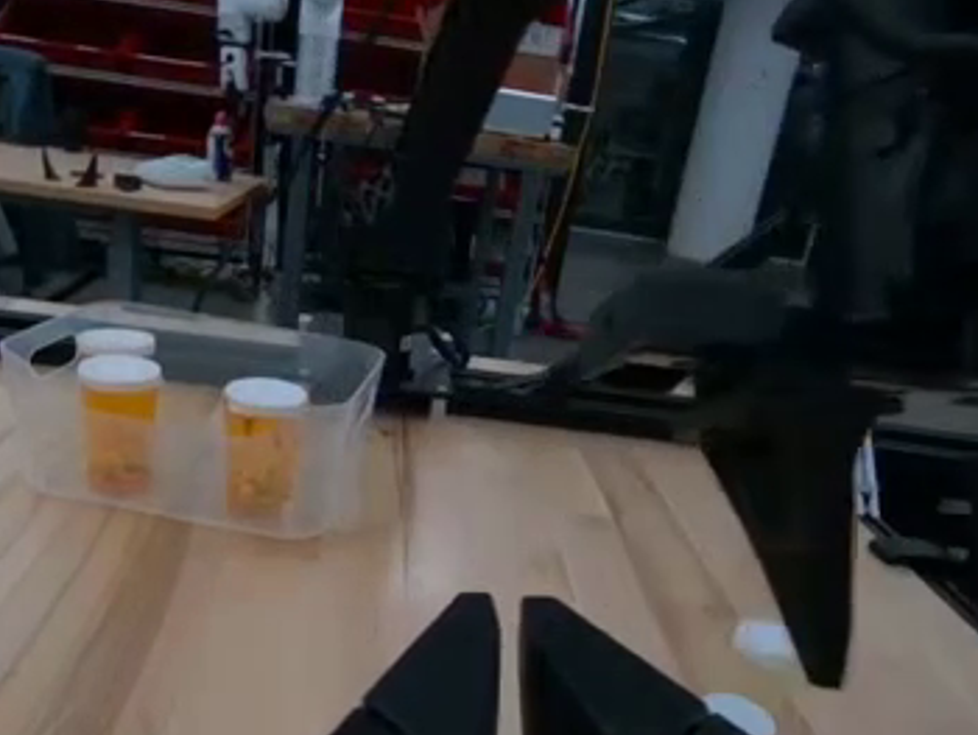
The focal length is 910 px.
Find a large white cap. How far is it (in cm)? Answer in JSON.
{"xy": [261, 395], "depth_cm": 50.6}
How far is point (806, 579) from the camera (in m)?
0.229
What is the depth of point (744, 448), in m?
0.228
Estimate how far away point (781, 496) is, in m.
0.226
